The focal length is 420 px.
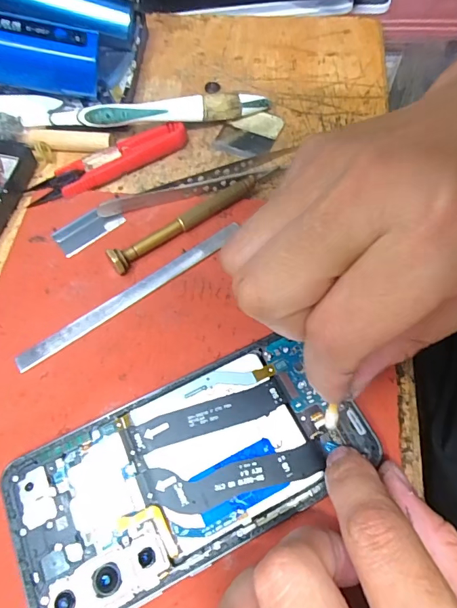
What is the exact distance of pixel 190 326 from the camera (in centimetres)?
20.8

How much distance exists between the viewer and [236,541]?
16.1 centimetres

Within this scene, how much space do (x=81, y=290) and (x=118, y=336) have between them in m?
0.035

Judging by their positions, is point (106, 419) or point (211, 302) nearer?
point (106, 419)

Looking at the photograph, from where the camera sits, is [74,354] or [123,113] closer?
[74,354]

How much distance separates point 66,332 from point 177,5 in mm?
290

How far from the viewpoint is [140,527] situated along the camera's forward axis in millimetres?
165

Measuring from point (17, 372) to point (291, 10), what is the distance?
34.4 centimetres

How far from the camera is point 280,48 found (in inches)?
11.88

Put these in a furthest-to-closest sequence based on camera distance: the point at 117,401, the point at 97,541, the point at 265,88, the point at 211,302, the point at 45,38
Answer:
the point at 265,88 → the point at 45,38 → the point at 211,302 → the point at 117,401 → the point at 97,541

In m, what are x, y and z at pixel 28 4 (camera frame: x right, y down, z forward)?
(-0.130, -0.195, 0.275)

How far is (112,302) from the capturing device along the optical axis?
0.213 metres

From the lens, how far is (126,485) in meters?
0.172

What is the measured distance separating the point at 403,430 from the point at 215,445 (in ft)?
0.276

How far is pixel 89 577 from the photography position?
0.520ft

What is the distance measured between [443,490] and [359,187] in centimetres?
29.4

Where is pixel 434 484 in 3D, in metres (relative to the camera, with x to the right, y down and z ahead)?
(0.159, 0.140, 0.326)

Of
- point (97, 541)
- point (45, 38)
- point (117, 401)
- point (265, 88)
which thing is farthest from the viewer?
point (265, 88)

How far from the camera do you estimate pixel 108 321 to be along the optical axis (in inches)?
8.24

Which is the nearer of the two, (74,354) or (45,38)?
(74,354)

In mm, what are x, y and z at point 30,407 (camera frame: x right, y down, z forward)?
(-91, 48, 193)

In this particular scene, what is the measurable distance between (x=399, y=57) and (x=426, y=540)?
15.77 inches

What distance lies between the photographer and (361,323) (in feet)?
0.399
